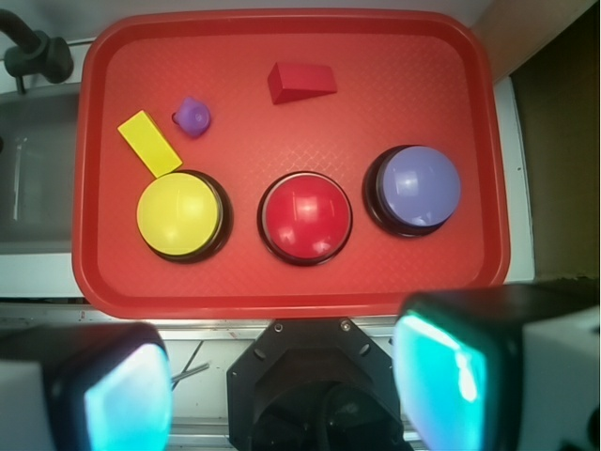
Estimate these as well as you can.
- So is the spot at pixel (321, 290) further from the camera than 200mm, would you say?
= Yes.
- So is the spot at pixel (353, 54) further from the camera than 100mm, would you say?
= Yes.
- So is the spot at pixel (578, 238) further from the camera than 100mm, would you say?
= Yes.
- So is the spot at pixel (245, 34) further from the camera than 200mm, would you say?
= Yes.
